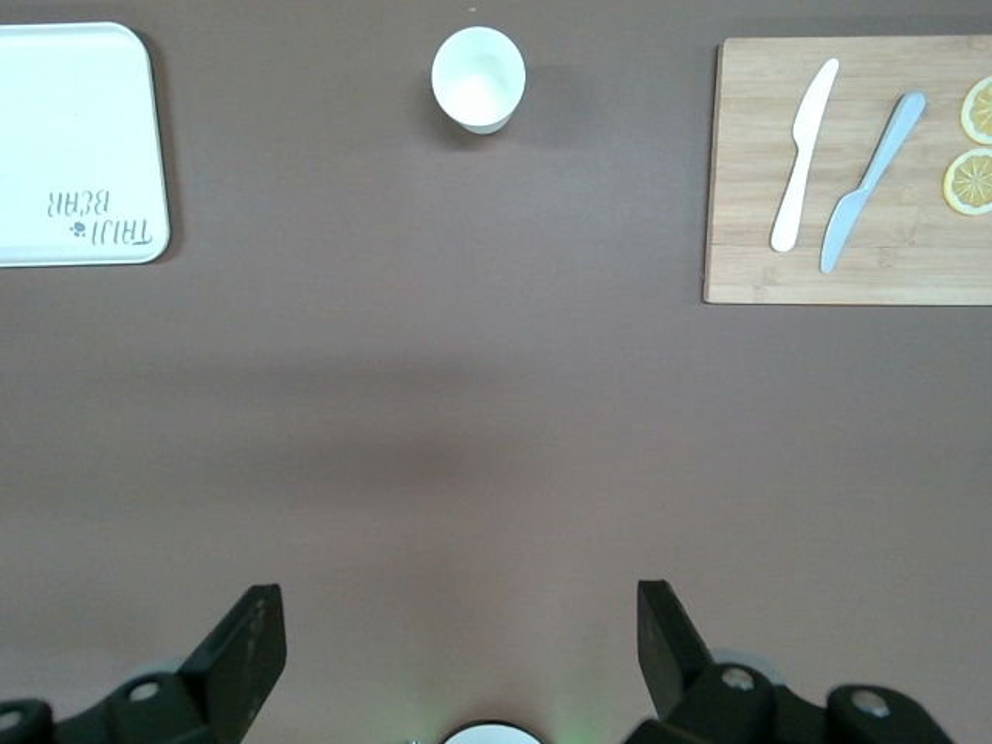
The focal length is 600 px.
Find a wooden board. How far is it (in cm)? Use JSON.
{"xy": [915, 251], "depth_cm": 56.6}
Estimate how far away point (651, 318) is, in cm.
59.4
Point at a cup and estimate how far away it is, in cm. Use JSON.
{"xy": [476, 73], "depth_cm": 50.2}
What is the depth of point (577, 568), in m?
0.64
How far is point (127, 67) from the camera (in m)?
0.57
